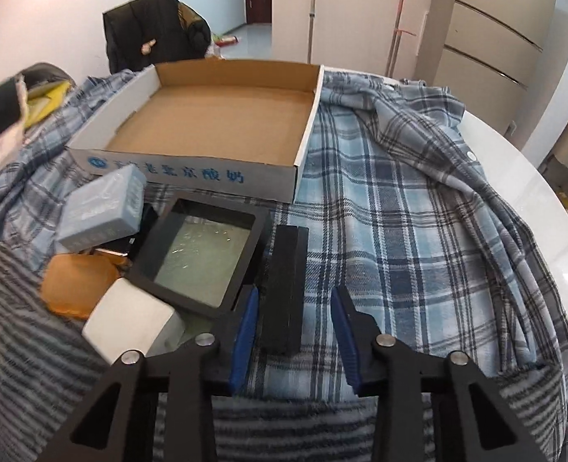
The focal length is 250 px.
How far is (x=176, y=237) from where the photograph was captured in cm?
15.9

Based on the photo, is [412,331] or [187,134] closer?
[412,331]

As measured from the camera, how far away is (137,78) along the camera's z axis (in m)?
0.247

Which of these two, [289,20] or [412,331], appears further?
[289,20]

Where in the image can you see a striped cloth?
(12, 343)

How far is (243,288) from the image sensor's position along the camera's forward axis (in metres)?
0.112

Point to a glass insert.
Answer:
(202,255)

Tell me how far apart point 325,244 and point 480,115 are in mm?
1363

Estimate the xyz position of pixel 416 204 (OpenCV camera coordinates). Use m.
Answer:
(0.112, -0.022, 0.192)

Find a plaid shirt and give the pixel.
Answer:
(395, 220)

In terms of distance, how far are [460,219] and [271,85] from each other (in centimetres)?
25.9

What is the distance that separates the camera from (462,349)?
12.5cm

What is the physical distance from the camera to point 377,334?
8.2 centimetres

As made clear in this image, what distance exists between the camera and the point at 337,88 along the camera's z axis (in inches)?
10.68

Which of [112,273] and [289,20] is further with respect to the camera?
[289,20]

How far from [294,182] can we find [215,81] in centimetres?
22.4

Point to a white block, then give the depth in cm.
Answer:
(127, 323), 10.8 cm

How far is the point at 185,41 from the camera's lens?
102.2cm

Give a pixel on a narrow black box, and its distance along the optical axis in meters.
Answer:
[284, 281], 0.121 meters

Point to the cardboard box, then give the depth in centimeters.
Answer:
(193, 166), 17.0 centimeters

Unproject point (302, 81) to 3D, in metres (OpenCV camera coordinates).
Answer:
(0.021, -0.180, 0.266)

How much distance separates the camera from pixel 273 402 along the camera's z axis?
0.349ft

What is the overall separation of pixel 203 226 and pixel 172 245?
0.025 m
